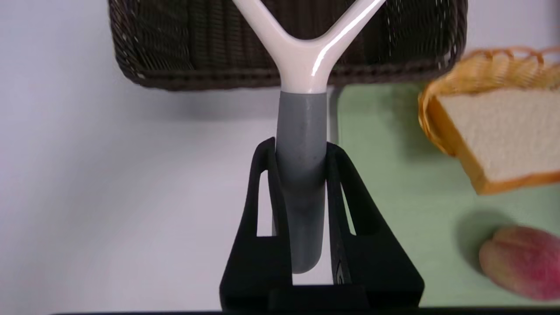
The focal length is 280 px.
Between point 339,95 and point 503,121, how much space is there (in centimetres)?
16.3

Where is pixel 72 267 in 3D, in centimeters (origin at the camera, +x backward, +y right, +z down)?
(-33.4, -24.7, 12.9)

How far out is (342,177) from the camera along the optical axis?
0.11m

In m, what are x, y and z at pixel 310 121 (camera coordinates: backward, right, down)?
(-0.105, 0.011, -0.014)

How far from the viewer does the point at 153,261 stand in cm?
33.1

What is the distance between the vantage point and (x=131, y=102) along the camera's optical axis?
345 mm

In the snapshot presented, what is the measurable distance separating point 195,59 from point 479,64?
308 mm

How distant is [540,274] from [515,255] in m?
0.02

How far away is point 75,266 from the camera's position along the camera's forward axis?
333mm

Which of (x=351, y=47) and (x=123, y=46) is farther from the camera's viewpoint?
(x=351, y=47)

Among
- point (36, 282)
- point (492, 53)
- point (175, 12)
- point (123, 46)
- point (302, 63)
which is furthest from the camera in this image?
point (36, 282)

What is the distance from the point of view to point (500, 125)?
0.26m

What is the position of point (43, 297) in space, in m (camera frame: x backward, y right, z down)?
(-0.332, -0.281, 0.164)

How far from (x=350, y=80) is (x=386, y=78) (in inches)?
1.20

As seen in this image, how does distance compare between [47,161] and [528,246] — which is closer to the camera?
[528,246]

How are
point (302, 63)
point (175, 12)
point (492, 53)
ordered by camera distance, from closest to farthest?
point (302, 63) < point (492, 53) < point (175, 12)

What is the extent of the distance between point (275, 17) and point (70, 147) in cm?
29.6

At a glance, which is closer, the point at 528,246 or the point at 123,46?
the point at 123,46

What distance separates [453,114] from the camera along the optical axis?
275 millimetres

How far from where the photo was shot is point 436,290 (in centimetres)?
31.5

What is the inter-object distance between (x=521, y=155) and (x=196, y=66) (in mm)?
335

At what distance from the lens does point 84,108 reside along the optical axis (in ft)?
1.14

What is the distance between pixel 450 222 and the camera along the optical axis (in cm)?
32.0
